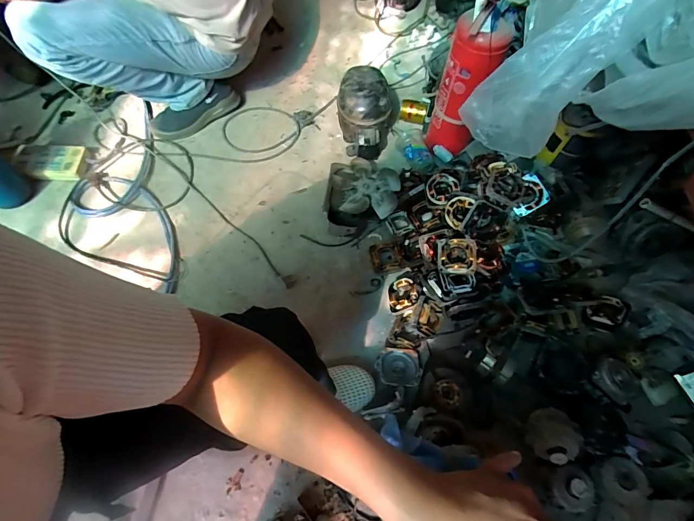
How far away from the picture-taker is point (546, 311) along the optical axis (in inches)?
31.84

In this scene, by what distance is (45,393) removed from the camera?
184mm

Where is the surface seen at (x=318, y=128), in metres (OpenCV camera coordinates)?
(-0.087, -0.403, 1.160)

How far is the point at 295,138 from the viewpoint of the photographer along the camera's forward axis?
1.14m

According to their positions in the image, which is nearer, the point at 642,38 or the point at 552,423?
the point at 642,38

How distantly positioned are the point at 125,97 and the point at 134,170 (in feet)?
0.90

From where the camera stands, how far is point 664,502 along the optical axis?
27.42 inches

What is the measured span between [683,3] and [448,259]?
57.4cm

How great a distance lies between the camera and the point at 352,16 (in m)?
1.41

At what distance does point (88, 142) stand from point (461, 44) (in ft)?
3.38

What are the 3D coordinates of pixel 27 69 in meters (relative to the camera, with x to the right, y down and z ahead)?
(-0.923, -0.552, 1.097)

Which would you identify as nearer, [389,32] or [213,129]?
[213,129]

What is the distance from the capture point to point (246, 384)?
0.984 ft

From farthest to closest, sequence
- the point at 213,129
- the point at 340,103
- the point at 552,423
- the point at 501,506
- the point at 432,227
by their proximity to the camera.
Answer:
the point at 213,129 → the point at 340,103 → the point at 432,227 → the point at 552,423 → the point at 501,506

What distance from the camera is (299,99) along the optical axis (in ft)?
4.01

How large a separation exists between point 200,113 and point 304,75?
37.5cm

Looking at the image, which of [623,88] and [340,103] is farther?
[340,103]

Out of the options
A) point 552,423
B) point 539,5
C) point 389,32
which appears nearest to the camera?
point 539,5

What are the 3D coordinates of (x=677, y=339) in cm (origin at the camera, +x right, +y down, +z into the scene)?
(73.1, 17.5, 84.0)

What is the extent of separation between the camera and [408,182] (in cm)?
105.9

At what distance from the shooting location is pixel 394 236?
96.8 centimetres

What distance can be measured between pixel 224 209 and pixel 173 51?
38.7cm

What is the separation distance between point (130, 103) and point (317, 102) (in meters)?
0.56
